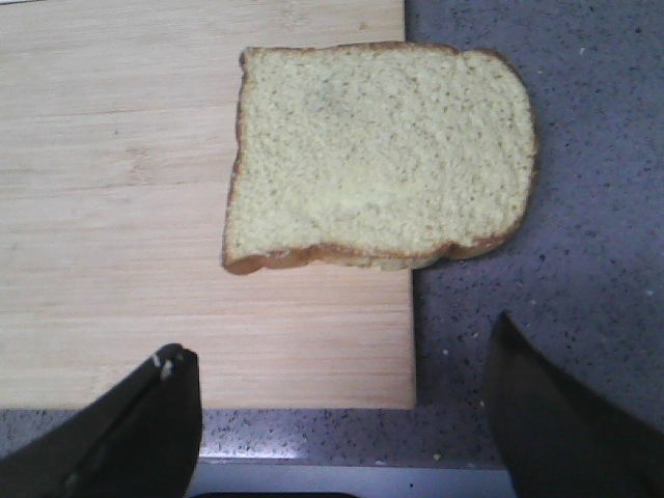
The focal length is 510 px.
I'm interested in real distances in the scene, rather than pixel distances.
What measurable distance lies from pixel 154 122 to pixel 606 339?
0.821 ft

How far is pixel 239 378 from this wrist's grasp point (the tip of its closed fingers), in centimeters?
12.7

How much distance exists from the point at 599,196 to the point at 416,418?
13.8 centimetres

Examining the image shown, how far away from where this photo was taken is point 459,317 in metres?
0.242

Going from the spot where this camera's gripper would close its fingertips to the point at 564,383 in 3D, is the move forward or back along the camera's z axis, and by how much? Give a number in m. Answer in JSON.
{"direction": "back", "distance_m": 0.028}

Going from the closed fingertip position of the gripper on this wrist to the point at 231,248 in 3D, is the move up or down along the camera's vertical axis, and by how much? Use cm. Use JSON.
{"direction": "up", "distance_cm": 2.7}

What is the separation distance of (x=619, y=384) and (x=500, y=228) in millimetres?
86

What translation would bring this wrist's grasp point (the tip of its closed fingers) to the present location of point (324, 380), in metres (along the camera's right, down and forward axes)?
(-0.005, 0.031, 0.109)

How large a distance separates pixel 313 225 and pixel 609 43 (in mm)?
192

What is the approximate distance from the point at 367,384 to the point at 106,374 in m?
0.122

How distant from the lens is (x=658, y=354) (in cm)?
22.5

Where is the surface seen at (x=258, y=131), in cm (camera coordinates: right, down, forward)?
(-3.4, -5.2, 25.2)

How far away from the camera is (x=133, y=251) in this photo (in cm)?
25.9

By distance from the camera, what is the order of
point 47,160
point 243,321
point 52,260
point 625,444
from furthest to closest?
point 47,160 → point 52,260 → point 243,321 → point 625,444

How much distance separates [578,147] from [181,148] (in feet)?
0.676

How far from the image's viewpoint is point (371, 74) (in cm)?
25.1

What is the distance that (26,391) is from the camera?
245 mm

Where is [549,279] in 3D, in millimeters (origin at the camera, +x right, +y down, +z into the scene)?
(104, 20, 242)

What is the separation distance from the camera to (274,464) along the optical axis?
23.2 centimetres

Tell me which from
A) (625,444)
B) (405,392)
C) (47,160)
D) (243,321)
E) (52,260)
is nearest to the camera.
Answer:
(625,444)

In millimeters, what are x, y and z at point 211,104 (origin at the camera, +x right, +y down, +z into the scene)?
(-65, -73, 281)

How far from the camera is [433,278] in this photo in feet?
0.819

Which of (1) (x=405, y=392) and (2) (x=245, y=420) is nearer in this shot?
(1) (x=405, y=392)

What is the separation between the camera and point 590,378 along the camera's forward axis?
22.6cm

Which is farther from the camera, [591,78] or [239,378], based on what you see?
[591,78]

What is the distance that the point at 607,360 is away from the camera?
22.7 centimetres

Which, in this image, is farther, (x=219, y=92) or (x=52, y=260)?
(x=219, y=92)
